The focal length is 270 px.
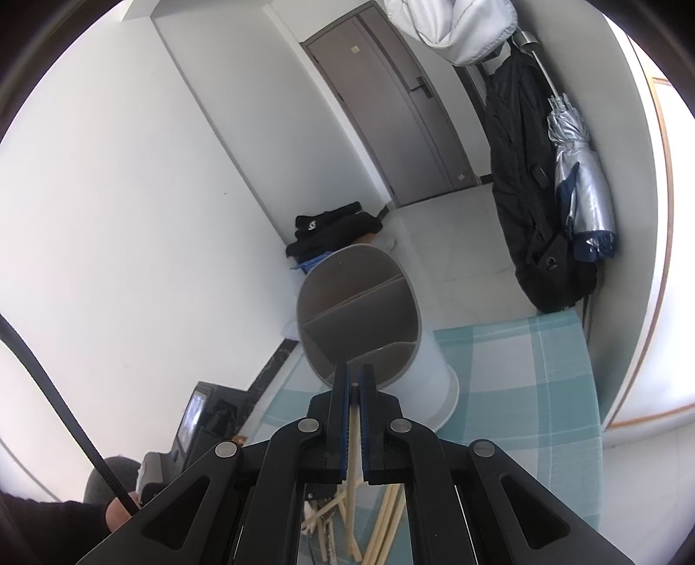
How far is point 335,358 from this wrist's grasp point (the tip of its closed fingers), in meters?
0.123

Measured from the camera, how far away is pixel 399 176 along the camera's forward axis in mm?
2367

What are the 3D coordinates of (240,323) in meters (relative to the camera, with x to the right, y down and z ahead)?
(-0.536, 0.098, 1.166)

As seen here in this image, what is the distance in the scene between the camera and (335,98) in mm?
1971

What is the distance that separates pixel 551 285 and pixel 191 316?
1.197 metres

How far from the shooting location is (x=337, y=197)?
1.942 metres

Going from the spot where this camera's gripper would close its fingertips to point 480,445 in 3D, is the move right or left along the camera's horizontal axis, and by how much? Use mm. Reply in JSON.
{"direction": "right", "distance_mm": 36}

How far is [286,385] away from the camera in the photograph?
431 mm

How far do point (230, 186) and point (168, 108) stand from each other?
610 millimetres

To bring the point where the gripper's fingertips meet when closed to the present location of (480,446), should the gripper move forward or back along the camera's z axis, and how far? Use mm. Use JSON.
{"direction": "back", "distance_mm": 64}

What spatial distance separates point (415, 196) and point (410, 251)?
110.4 centimetres

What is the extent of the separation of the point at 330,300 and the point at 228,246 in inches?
43.00

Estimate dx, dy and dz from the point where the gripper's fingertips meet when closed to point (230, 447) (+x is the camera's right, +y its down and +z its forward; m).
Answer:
(-0.039, 0.007, -0.064)

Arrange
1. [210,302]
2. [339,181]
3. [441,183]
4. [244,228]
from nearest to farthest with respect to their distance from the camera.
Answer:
[210,302] < [244,228] < [339,181] < [441,183]

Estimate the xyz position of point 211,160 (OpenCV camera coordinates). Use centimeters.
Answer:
(-73.2, -72.0, 108.1)

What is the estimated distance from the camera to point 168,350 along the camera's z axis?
2.880 feet

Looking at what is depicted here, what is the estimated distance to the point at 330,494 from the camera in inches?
8.72

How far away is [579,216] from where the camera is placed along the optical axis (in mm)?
237

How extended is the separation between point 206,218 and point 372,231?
0.929m

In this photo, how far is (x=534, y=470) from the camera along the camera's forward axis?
0.514 feet

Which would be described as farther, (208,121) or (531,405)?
(208,121)

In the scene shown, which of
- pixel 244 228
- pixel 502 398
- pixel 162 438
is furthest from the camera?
pixel 244 228

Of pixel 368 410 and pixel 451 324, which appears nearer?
pixel 368 410

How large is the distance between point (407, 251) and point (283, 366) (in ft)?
3.349

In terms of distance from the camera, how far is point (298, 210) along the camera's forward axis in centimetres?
158.7

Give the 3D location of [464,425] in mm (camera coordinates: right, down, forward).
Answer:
(111, 125, 235)

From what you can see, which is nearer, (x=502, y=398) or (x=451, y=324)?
(x=502, y=398)
